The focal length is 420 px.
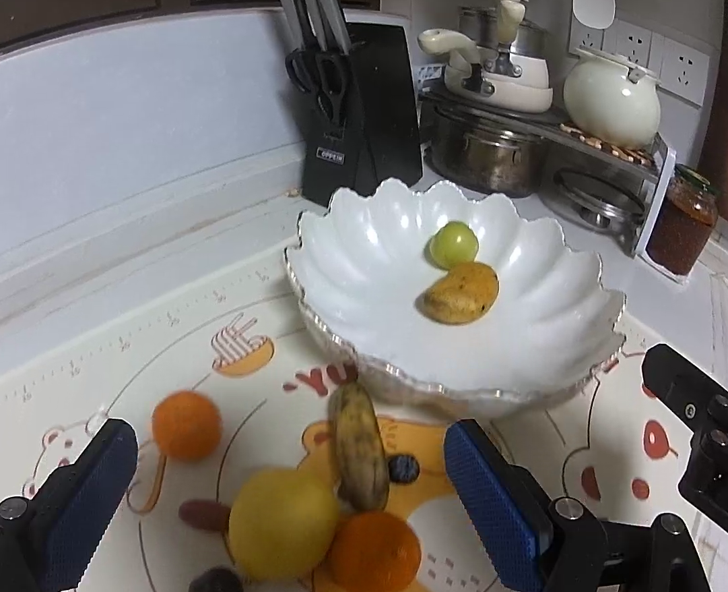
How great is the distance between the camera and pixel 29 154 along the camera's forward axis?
274 millimetres

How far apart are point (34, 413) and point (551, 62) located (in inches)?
33.95

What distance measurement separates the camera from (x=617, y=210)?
50.4cm

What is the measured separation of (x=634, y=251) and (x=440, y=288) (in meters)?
0.389

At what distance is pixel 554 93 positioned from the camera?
0.614 meters

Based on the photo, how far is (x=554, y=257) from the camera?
386mm

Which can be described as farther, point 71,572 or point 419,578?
point 419,578

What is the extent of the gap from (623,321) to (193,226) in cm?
50.3

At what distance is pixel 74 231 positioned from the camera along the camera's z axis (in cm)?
34.4

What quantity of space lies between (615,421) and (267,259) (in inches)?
14.32

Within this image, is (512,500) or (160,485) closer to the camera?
(512,500)

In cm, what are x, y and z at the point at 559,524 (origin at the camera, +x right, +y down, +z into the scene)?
(4.2, 4.5, 6.9)

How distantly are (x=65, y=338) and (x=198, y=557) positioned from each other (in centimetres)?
23.7

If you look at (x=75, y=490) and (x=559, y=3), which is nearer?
(x=75, y=490)

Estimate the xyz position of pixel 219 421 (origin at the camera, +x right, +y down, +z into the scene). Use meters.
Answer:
(-0.089, 0.079, 0.240)

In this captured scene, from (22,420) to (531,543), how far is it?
1.101 feet

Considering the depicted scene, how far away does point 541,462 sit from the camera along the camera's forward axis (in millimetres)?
258

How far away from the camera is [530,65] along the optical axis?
50.0cm

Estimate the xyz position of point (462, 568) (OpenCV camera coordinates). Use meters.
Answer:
(0.064, 0.154, 0.198)

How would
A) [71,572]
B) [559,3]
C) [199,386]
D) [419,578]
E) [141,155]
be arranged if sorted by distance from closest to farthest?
[71,572] → [419,578] → [199,386] → [141,155] → [559,3]

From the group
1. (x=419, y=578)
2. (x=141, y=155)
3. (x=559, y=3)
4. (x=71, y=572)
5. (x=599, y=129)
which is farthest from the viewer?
(x=559, y=3)

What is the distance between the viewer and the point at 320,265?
0.350m

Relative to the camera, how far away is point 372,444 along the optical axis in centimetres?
23.4
